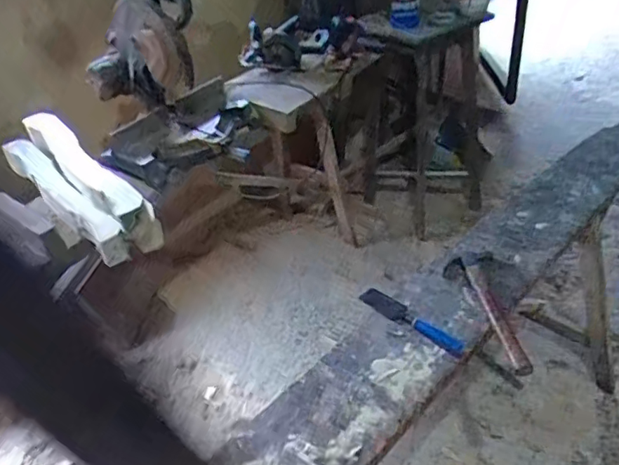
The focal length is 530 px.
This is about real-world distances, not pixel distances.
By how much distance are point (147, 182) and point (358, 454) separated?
0.939 meters

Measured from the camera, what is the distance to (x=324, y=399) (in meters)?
1.019

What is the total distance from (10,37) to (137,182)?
0.774 m

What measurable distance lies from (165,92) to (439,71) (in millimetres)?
1281

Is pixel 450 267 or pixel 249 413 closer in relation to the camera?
pixel 450 267

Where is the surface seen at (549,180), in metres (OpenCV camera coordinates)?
(0.682, -0.149, 1.523)

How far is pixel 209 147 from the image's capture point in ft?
4.866

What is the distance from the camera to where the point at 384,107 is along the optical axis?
2600 mm

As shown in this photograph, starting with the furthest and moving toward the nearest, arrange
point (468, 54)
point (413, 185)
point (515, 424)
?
point (413, 185)
point (468, 54)
point (515, 424)

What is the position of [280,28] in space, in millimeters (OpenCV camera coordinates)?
(-95, -666, 1747)

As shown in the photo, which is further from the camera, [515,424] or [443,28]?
[443,28]

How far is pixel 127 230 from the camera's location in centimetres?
117.2

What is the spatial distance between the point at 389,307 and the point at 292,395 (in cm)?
29.4

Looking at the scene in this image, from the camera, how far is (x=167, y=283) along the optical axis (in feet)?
6.595

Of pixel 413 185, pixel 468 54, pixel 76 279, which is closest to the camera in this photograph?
pixel 76 279

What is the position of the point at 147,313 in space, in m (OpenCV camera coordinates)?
(-0.601, 0.301, 1.988)

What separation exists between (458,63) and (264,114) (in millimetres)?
1055

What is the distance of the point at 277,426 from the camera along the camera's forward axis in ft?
3.235

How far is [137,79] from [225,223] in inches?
33.34

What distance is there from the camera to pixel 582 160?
1.595 meters

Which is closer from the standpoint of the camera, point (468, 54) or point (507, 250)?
point (507, 250)

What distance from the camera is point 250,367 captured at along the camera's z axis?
1.871 metres

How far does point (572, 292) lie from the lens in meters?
2.080
